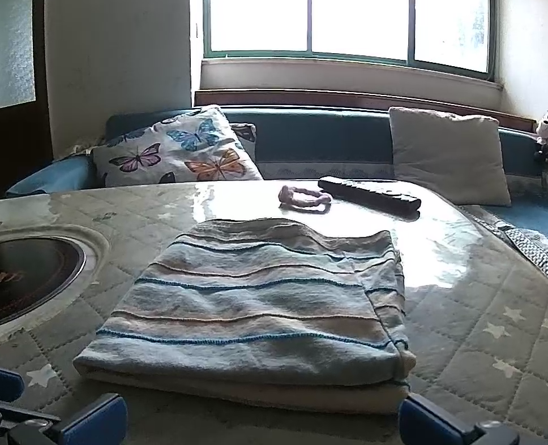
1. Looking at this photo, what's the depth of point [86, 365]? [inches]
~9.4 inches
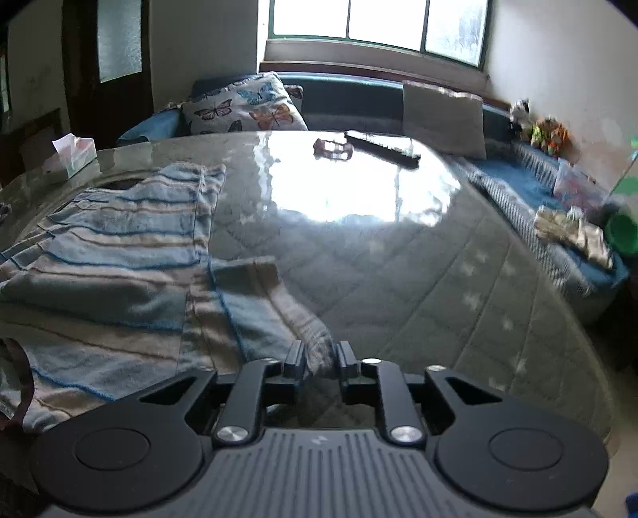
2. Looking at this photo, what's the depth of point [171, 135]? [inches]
~52.0 inches
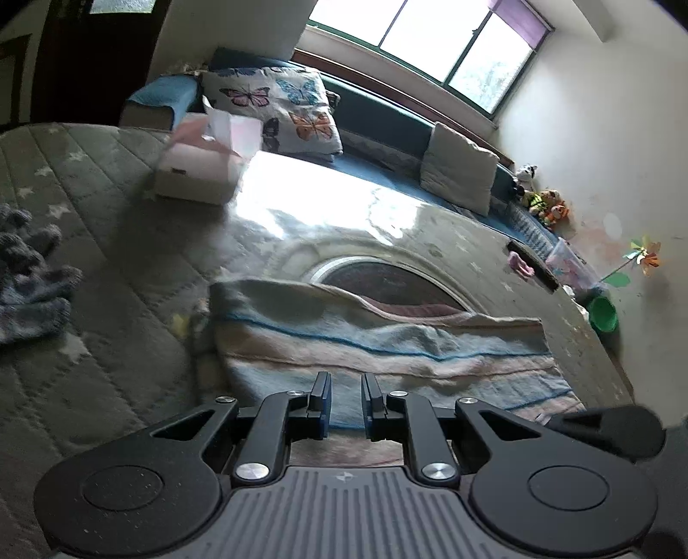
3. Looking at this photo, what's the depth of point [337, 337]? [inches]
~8.9 inches
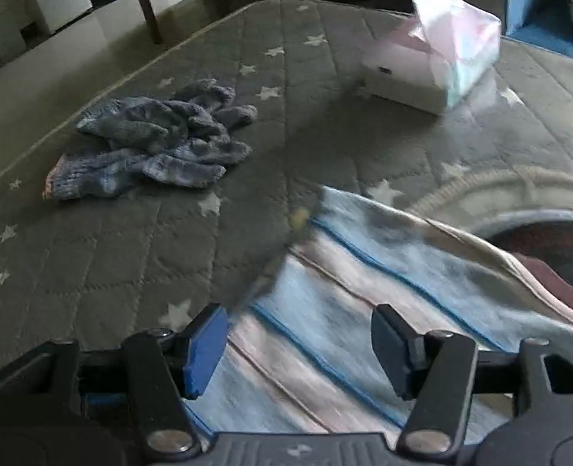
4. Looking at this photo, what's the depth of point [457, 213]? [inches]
~11.2 inches
